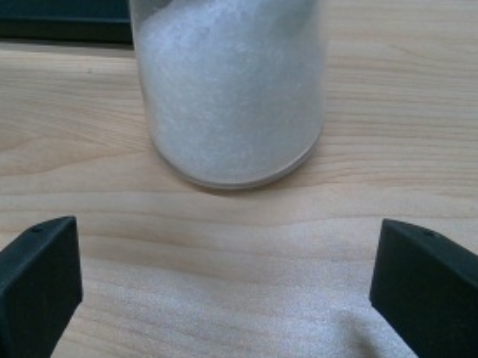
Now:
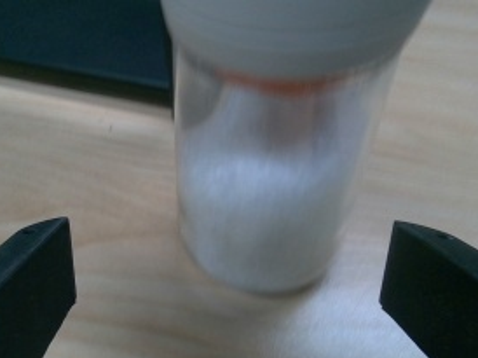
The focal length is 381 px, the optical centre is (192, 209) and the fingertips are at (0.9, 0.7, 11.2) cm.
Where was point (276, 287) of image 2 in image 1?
[254, 179]
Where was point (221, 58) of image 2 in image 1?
out of view
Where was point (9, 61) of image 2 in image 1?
out of view
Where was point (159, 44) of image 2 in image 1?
out of view
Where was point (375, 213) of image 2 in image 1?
[359, 117]
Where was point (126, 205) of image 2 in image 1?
[101, 131]
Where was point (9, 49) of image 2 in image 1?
out of view
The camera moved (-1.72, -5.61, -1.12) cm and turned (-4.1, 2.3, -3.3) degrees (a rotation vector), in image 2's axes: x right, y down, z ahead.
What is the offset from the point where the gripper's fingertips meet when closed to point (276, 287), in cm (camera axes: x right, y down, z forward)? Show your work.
Match in image 1: (254, 179)
Lens distortion: small
Without the rotation = (254, 179) rotated by (4.1, -2.3, 3.3) degrees = (241, 155)
Disparity in y = 155 − 287 = -132 px
Pixels from centre = 155 − 209 = -54 px
Depth = (focal length × move down − pixels from centre × move ahead) ÷ disparity = (381 × (-5.61) − (-54) × (-1.12)) ÷ (-132) = (-2137.41 − 60.48) ÷ (-132) = -2197.89 ÷ (-132) = 16.7 cm
Right of the camera = (x − centre x) × depth ÷ focal length = (276 − 192) × 16.7 ÷ 381 = 3.7 cm
Down from the camera = (y − centre y) × depth ÷ focal length = (287 − 209) × 16.7 ÷ 381 = 3.4 cm
From the fingertips = (right, down, depth) − fingertips = (3.7, 3.4, 16.7) − (0.9, 0.7, 11.2) = (2.8, 2.7, 5.5) cm
Between the fingers? no
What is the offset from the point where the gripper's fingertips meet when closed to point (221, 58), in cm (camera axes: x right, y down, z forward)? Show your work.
Match in image 1: out of view, so can't triangulate
Depth ≈ 10.3 cm
Right of the camera = (x − centre x) × depth ÷ focal length = (221 − 192) × 10.3 ÷ 381 = 0.8 cm
Down from the camera = (y − centre y) × depth ÷ focal length = (58 − 209) × 10.3 ÷ 381 = -4.1 cm
From the fingertips = (right, down, depth) − fingertips = (0.8, -4.1, 10.3) − (0.9, 0.7, 11.2) = (-0.1, -4.8, -0.9) cm
Between the fingers? no
